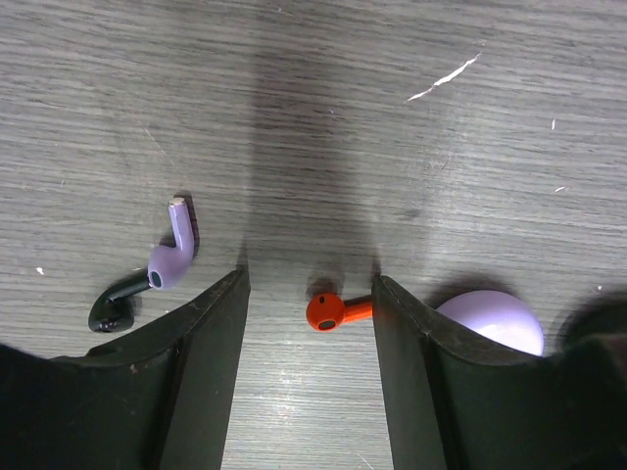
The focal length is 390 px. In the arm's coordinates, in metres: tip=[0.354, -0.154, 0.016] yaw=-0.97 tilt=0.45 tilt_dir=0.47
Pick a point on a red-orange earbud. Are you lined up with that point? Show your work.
Red-orange earbud: pixel (327, 310)
Spot straight below the gripper: (307, 278)
Error right in the image ≈ 0.008 m
Error up in the image ≈ -0.010 m
Image right, in the arm's axes = (cos(yaw), sin(yaw)) = (cos(-0.97), sin(-0.97)) = (0.565, -0.825)
Image up, in the arm's axes = (-sin(yaw), cos(yaw)) = (0.825, 0.565)
Move = error right × image right + error up × image up = 0.008 × (0.565, -0.825) + (-0.010) × (0.825, 0.565) = (-0.004, -0.012) m
Target = tip + move = (0.354, -0.154) + (-0.004, -0.012) = (0.350, -0.166) m
Length of the move = √((-0.004)² + (-0.012)²) = 0.013 m
Lined up (within 0.02 m)? 0.013 < 0.02, so yes
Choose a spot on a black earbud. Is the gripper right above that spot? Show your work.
Black earbud: pixel (112, 315)
Spot straight below the gripper: (307, 278)
Error right in the image ≈ -0.074 m
Error up in the image ≈ -0.011 m
Image right, in the arm's axes = (cos(yaw), sin(yaw)) = (cos(-0.97), sin(-0.97)) = (0.565, -0.825)
Image up, in the arm's axes = (-sin(yaw), cos(yaw)) = (0.825, 0.565)
Move = error right × image right + error up × image up = -0.074 × (0.565, -0.825) + (-0.011) × (0.825, 0.565) = (-0.051, 0.055) m
Target = tip + move = (0.354, -0.154) + (-0.051, 0.055) = (0.303, -0.099) m
Length of the move = √((-0.051)² + 0.055²) = 0.075 m
Lined up (within 0.02 m)? 0.075 ≥ 0.02, so no
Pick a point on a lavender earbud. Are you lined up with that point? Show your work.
Lavender earbud: pixel (168, 263)
Spot straight below the gripper: (307, 278)
Error right in the image ≈ -0.049 m
Error up in the image ≈ 0.013 m
Image right, in the arm's axes = (cos(yaw), sin(yaw)) = (cos(-0.97), sin(-0.97)) = (0.565, -0.825)
Image up, in the arm's axes = (-sin(yaw), cos(yaw)) = (0.825, 0.565)
Move = error right × image right + error up × image up = -0.049 × (0.565, -0.825) + 0.013 × (0.825, 0.565) = (-0.017, 0.048) m
Target = tip + move = (0.354, -0.154) + (-0.017, 0.048) = (0.337, -0.106) m
Length of the move = √((-0.017)² + 0.048²) = 0.051 m
Lined up (within 0.02 m)? 0.051 ≥ 0.02, so no
